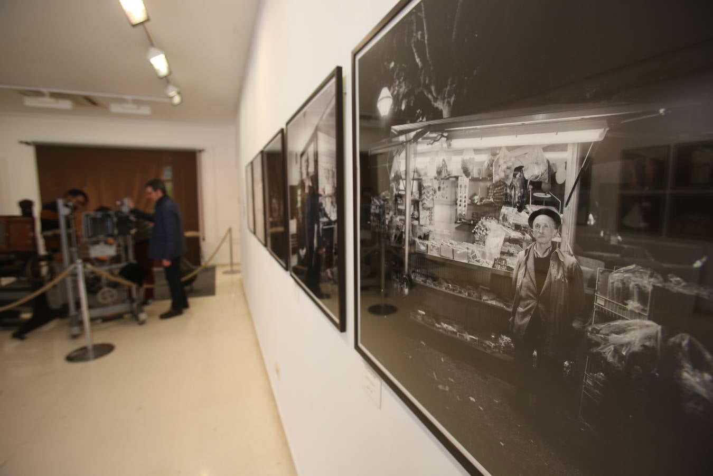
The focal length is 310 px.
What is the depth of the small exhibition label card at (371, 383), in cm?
97.0
